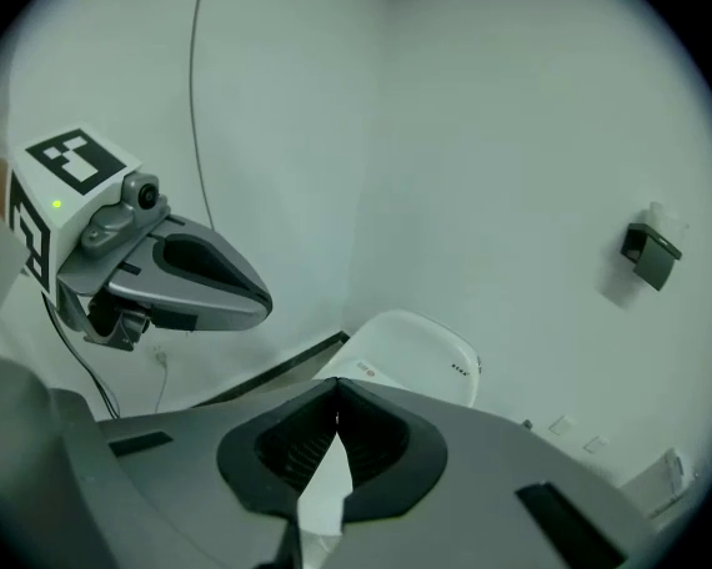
In this photo, of the spot at pixel x=190, y=237 and the toilet at pixel x=417, y=347, the more distant one is the toilet at pixel x=417, y=347.
In this photo, of the spot at pixel x=366, y=258 and the spot at pixel x=517, y=268, the more distant one is the spot at pixel x=366, y=258.
In this photo, of the spot at pixel x=217, y=141 and the spot at pixel x=235, y=378, the more distant one is the spot at pixel x=235, y=378.
